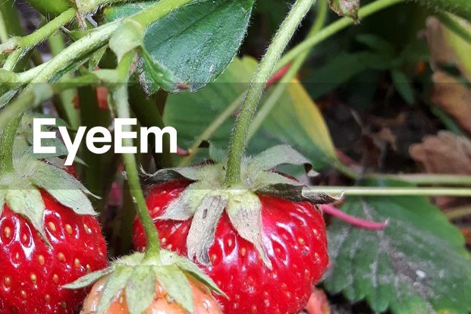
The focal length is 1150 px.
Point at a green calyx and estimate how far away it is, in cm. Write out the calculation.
Location: (234, 198)
Edges: (161, 219), (308, 171)
Size in the image = sqrt((308 - 161)**2 + (219 - 171)**2) = 155 px
True size ~ 2.9 cm
Distance from the camera = focal length * true size / size in the image = 1150 * 2.9 / 155 = 21.5 cm
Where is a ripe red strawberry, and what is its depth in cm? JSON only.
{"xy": [24, 258], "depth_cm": 20.2}
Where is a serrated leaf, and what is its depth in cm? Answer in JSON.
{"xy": [187, 24], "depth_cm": 21.6}
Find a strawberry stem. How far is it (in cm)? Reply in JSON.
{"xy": [272, 67], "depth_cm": 20.7}
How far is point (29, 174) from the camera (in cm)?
20.8
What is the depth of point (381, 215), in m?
0.311
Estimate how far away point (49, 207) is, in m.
0.207
